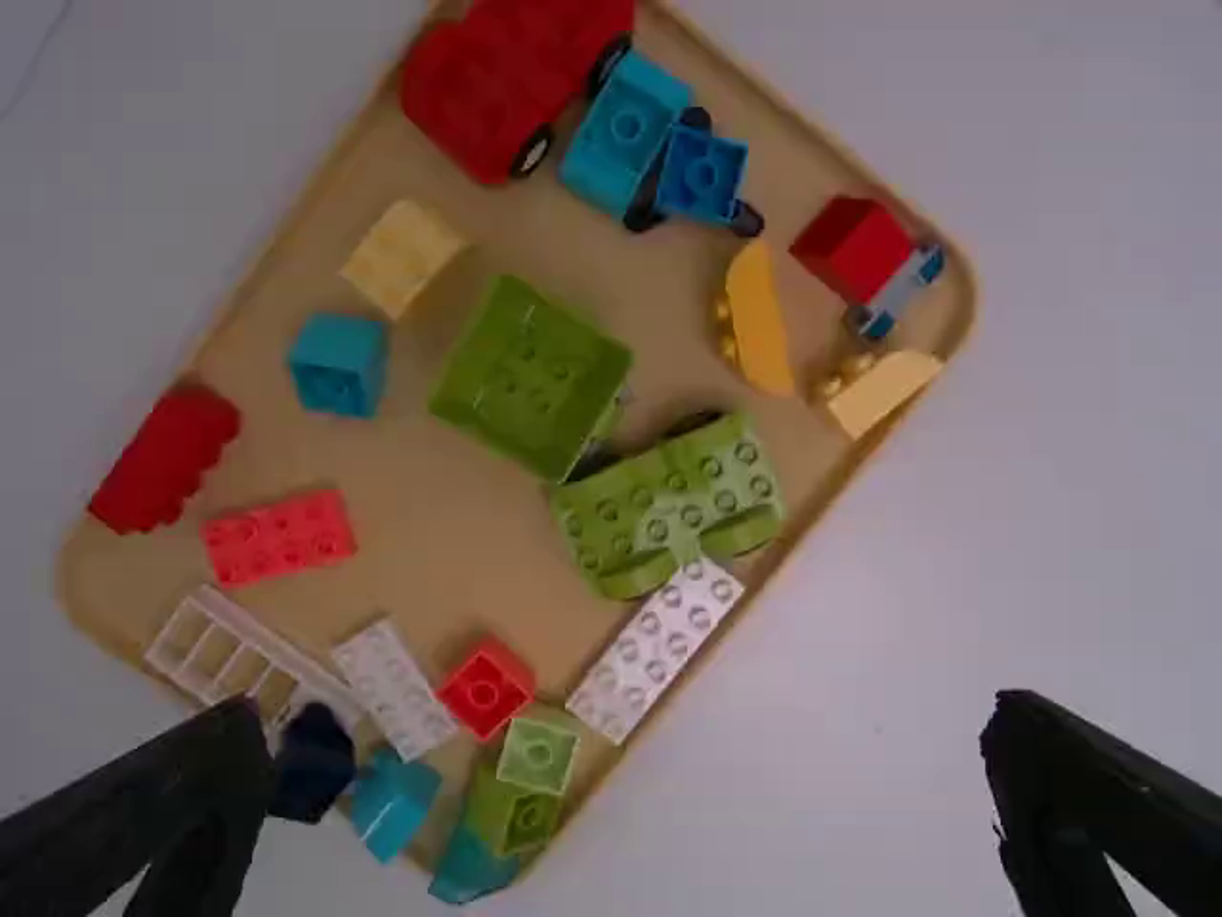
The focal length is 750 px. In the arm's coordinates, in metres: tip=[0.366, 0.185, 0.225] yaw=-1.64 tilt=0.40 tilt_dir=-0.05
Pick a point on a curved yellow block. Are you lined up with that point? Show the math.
Curved yellow block: at (755, 327)
Where the gripper would land: (635, 514)
Gap right in the image: about 0.049 m
Gap up in the image: about 0.078 m
Image right, in the arm's axes = (cos(yaw), sin(yaw)) = (cos(-1.64), sin(-1.64)) = (-0.069, -0.998)
Image up, in the arm's axes = (-sin(yaw), cos(yaw)) = (0.998, -0.069)
Move = gap right * image right + gap up * image up = 0.049 * (-0.069, -0.998) + 0.078 * (0.998, -0.069) = (0.074, -0.054) m
Goal = tip + move = (0.366, 0.185) + (0.074, -0.054) = (0.440, 0.131) m
Length of the move = sqrt(0.074^2 + (-0.054)^2) = 0.092 m
Lined up (within 0.02 m)? 0.092 >= 0.02, so no
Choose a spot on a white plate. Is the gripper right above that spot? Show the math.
White plate: at (655, 644)
Where the gripper would land: (635, 514)
Gap right in the image: about 0.008 m
Gap up in the image: about -0.063 m
Image right, in the arm's axes = (cos(yaw), sin(yaw)) = (cos(-1.64), sin(-1.64)) = (-0.069, -0.998)
Image up, in the arm's axes = (-sin(yaw), cos(yaw)) = (0.998, -0.069)
Move = gap right * image right + gap up * image up = 0.008 * (-0.069, -0.998) + (-0.063) * (0.998, -0.069) = (-0.063, -0.004) m
Goal = tip + move = (0.366, 0.185) + (-0.063, -0.004) = (0.303, 0.181) m
Length of the move = sqrt((-0.063)^2 + (-0.004)^2) = 0.063 m
Lined up (within 0.02 m)? 0.063 >= 0.02, so no
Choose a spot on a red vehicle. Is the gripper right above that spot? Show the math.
Red vehicle: at (501, 85)
Where the gripper would land: (635, 514)
Gap right in the image: about -0.052 m
Gap up in the image: about 0.174 m
Image right, in the arm's axes = (cos(yaw), sin(yaw)) = (cos(-1.64), sin(-1.64)) = (-0.069, -0.998)
Image up, in the arm's axes = (-sin(yaw), cos(yaw)) = (0.998, -0.069)
Move = gap right * image right + gap up * image up = -0.052 * (-0.069, -0.998) + 0.174 * (0.998, -0.069) = (0.177, 0.040) m
Goal = tip + move = (0.366, 0.185) + (0.177, 0.040) = (0.543, 0.225) m
Length of the move = sqrt(0.177^2 + 0.040^2) = 0.181 m
Lined up (within 0.02 m)? 0.181 >= 0.02, so no
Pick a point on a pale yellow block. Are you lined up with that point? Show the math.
Pale yellow block: at (401, 256)
Where the gripper would land: (635, 514)
Gap right in the image: about -0.098 m
Gap up in the image: about 0.109 m
Image right, in the arm's axes = (cos(yaw), sin(yaw)) = (cos(-1.64), sin(-1.64)) = (-0.069, -0.998)
Image up, in the arm's axes = (-sin(yaw), cos(yaw)) = (0.998, -0.069)
Move = gap right * image right + gap up * image up = -0.098 * (-0.069, -0.998) + 0.109 * (0.998, -0.069) = (0.116, 0.090) m
Goal = tip + move = (0.366, 0.185) + (0.116, 0.090) = (0.482, 0.275) m
Length of the move = sqrt(0.116^2 + 0.090^2) = 0.147 m
Lined up (within 0.02 m)? 0.147 >= 0.02, so no
